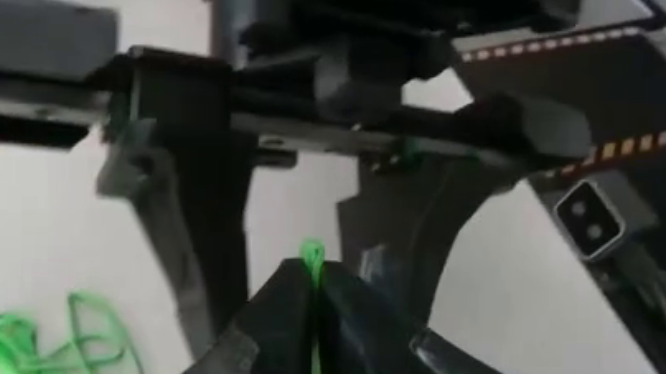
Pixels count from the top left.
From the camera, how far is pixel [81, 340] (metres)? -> approx. 0.301 metres
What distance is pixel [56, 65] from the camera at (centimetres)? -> approx. 9.8 centimetres
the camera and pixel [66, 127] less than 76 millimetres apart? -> nope
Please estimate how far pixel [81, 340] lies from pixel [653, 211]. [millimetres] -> approx. 363 millimetres
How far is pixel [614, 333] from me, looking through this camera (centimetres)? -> approx. 36.2 centimetres
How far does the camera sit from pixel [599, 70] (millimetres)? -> approx. 1919 millimetres
